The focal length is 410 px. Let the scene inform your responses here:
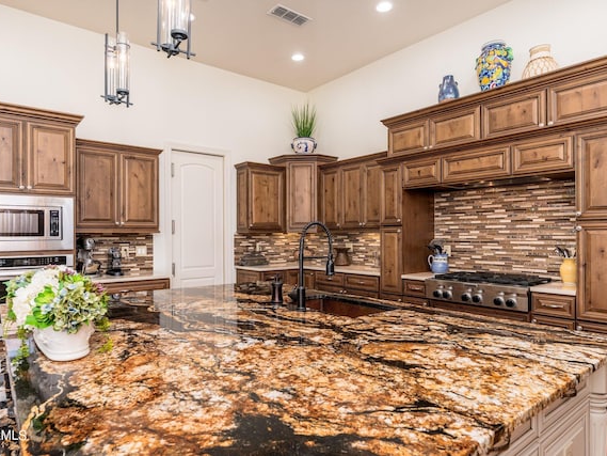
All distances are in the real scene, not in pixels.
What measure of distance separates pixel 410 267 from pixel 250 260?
6.90 feet

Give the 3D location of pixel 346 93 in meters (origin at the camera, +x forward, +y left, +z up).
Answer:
(5.61, -0.58, 1.82)

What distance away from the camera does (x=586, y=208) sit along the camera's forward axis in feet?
9.71

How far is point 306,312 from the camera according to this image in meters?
2.00

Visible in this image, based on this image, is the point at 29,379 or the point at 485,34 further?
the point at 485,34

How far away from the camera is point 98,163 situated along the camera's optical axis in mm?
4015

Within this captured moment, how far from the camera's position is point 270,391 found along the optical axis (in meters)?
1.03

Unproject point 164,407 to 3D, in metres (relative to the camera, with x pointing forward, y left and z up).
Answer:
(0.94, 0.32, -0.41)

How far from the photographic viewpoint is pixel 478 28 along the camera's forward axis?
4.15 metres

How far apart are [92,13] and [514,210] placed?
445 cm

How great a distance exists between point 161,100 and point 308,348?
4.27 metres

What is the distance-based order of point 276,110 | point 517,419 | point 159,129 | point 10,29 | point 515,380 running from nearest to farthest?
point 517,419 → point 515,380 → point 10,29 → point 159,129 → point 276,110

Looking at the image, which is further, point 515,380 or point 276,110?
point 276,110

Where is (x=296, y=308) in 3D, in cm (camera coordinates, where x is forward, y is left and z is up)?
(210, 4, -41)

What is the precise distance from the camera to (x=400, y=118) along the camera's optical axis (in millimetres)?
4152

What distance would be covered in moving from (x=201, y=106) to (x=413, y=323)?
428cm

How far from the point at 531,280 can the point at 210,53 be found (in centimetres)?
415

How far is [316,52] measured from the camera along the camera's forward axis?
4.89m

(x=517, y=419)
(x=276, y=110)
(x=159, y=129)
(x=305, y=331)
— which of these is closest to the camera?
(x=517, y=419)

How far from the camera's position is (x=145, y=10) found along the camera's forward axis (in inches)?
152

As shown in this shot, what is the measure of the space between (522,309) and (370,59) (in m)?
3.41

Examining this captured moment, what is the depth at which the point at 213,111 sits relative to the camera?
5311 mm

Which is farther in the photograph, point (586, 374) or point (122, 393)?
point (586, 374)
